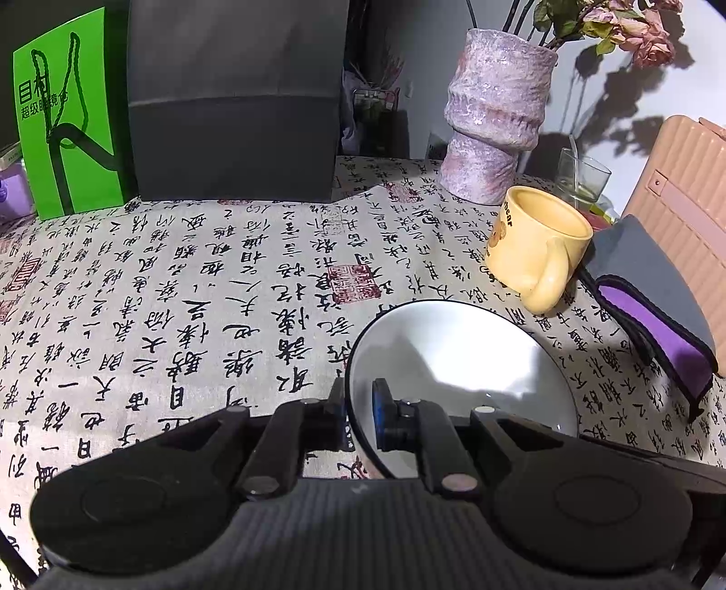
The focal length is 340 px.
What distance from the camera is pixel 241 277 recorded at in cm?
28.0

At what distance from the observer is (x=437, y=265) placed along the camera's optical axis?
32.5cm

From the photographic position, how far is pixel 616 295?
272 mm

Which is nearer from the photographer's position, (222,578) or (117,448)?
(222,578)

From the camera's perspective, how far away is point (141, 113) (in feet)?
0.95

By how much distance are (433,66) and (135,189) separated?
1435 mm

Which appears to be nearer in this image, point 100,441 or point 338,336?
point 100,441

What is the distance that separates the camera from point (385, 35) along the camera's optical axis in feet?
5.98

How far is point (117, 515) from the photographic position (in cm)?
4.0

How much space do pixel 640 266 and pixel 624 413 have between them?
163mm

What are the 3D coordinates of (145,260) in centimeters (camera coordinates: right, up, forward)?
(-21.3, 4.2, 28.5)

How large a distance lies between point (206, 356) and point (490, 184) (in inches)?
16.01

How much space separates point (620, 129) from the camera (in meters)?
0.47

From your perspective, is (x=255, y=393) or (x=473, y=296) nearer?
(x=255, y=393)

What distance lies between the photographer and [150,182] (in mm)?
351

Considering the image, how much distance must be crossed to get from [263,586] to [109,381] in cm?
22.7

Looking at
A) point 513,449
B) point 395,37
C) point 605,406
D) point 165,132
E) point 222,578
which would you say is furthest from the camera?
point 395,37

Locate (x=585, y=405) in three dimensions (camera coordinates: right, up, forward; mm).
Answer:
(178, -82, 218)

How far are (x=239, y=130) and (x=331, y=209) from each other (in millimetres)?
139

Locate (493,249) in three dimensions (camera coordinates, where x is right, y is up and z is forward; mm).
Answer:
(131, 52, 317)

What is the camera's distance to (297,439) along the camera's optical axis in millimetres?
79

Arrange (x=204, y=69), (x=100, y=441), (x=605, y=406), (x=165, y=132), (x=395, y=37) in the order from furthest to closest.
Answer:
1. (x=395, y=37)
2. (x=165, y=132)
3. (x=204, y=69)
4. (x=605, y=406)
5. (x=100, y=441)

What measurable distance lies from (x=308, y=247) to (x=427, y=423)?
0.847 feet
